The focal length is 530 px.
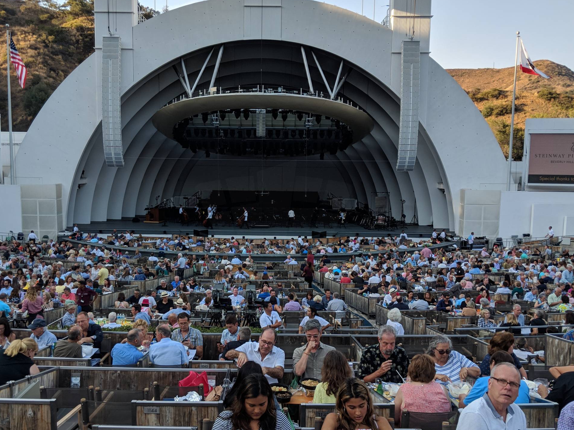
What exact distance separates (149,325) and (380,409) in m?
5.51

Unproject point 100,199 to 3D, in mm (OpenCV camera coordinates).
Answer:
(-11115, -947, 31608)

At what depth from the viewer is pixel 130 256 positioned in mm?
21741

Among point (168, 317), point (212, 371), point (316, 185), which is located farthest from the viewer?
point (316, 185)

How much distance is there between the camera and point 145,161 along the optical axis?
34.4m

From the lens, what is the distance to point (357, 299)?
13083 mm

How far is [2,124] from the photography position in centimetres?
5193

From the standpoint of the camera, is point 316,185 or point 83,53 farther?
point 83,53

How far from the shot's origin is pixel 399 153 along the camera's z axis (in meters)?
26.7

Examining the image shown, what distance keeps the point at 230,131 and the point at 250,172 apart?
1421 centimetres

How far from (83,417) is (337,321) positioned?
5880 millimetres

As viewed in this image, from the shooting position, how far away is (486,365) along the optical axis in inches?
206

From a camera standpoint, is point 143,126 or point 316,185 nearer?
point 143,126

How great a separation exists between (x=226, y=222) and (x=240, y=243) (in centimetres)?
977

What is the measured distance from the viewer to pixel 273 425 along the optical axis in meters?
3.47

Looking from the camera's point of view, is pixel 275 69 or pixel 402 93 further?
pixel 275 69

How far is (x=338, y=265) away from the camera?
734 inches

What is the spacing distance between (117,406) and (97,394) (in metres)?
0.37

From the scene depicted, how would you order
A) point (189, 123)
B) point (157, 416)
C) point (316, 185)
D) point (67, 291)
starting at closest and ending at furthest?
point (157, 416) → point (67, 291) → point (189, 123) → point (316, 185)

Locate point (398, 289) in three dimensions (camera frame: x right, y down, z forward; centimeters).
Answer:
(256, 173, 1239)

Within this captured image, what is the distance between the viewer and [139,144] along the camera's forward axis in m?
32.0

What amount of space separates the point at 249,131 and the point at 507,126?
140ft

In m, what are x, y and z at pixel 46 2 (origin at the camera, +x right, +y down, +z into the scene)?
(-32.72, -29.03, 71.96)
